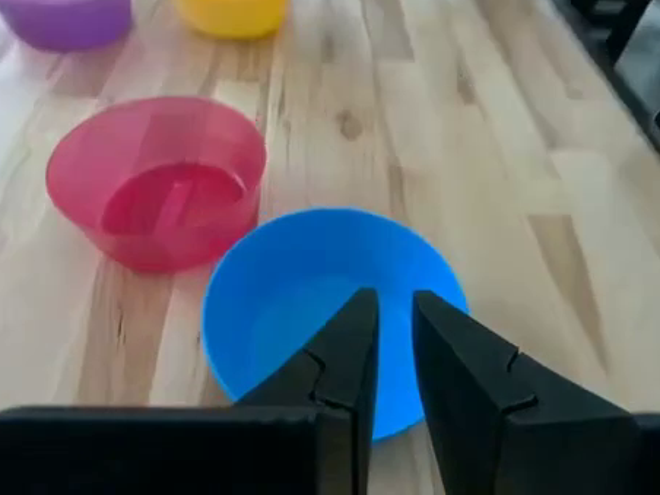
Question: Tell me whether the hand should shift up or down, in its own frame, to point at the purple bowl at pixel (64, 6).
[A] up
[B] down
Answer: [A]

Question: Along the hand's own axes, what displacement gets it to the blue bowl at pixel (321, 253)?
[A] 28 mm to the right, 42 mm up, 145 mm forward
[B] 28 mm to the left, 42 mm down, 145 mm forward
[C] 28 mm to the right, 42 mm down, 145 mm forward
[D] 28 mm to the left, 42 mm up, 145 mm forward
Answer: [B]

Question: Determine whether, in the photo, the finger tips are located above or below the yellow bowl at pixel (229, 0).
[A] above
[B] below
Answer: [B]

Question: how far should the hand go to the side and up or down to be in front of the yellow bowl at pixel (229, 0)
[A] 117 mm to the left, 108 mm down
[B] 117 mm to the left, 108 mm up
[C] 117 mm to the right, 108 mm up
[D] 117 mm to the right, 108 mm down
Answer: [B]

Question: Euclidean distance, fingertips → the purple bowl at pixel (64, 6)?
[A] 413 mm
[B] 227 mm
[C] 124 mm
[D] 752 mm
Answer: [A]

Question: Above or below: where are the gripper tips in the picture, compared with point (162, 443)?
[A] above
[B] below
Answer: [A]

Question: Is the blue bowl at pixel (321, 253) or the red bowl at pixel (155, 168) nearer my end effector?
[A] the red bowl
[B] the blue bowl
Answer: [B]

